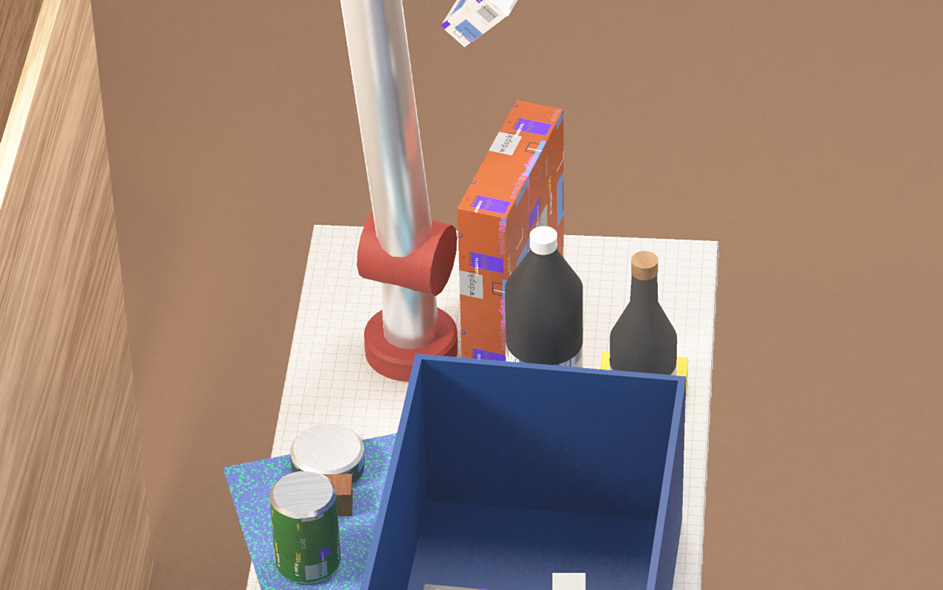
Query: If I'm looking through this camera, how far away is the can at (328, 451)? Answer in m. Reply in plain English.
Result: About 4.07m.
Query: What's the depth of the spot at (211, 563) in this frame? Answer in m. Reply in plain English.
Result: Maybe 4.87m.
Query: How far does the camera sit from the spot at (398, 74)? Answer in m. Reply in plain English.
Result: Close to 3.88m.
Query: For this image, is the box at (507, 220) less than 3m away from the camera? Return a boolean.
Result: false
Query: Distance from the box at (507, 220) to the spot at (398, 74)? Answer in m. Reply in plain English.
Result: Close to 0.23m.
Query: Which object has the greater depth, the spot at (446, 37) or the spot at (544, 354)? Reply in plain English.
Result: It would be the spot at (446, 37).
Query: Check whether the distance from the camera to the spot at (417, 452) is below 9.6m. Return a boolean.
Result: true
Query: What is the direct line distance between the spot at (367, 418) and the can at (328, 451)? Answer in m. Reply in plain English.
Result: The distance is about 0.11m.
